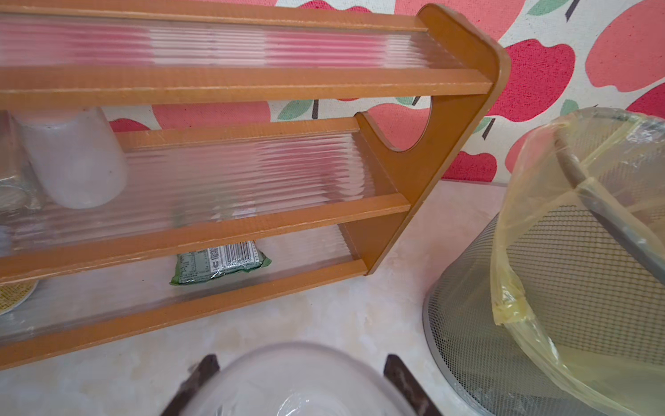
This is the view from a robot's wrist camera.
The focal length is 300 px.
The camera is separated from the green packet at (x=218, y=262) by 35.9 centimetres.
The camera is separated from the spot at (x=58, y=404) by 26.9 centimetres.
The camera is separated from the spot at (x=518, y=4) by 44.7 centimetres.
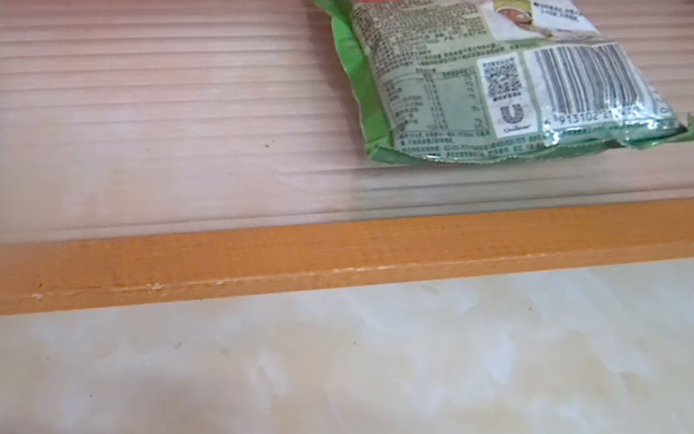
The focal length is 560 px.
The camera is separated from the spot at (x=649, y=123) by 23.9 centimetres.
The camera is separated from the spot at (x=43, y=88) by 20.1 centimetres.
The camera is separated from the green packet at (x=495, y=44) by 23.6 centimetres.
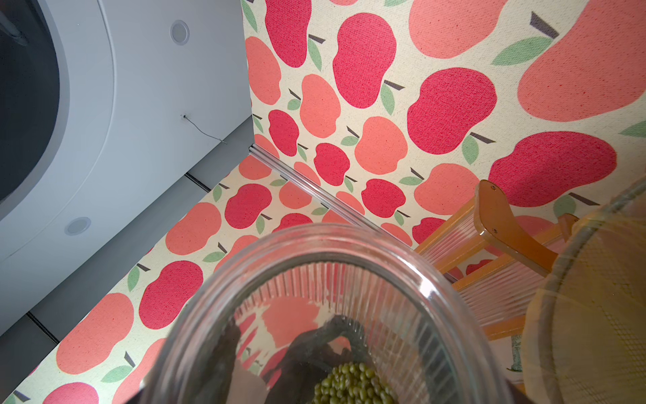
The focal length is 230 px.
The camera is separated from the spot at (x=280, y=114) by 76.9 centimetres.
The camera is separated from the spot at (x=166, y=135) by 182.3 centimetres.
The camera is separated from the spot at (x=522, y=184) by 46.7 centimetres.
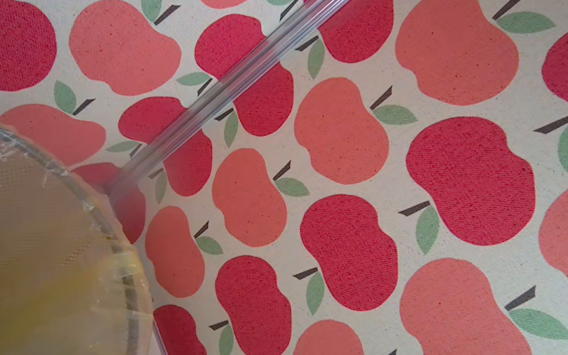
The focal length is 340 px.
The camera is separated from the spot at (x=195, y=72) by 64.5 centimetres.
The camera is separated from the spot at (x=252, y=109) by 69.3 centimetres.
The camera is separated from the spot at (x=334, y=30) by 66.4 centimetres.
